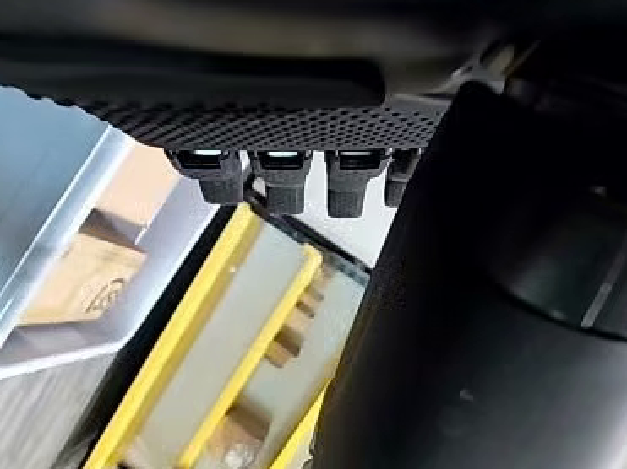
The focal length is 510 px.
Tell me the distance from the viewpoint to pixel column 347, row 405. 7.4 cm.
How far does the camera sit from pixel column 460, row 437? 6.1 cm.
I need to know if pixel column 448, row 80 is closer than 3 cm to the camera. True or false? False.
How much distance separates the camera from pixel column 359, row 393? 7.1 cm.
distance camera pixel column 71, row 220 54.8 cm.
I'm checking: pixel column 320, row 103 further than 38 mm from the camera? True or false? True.
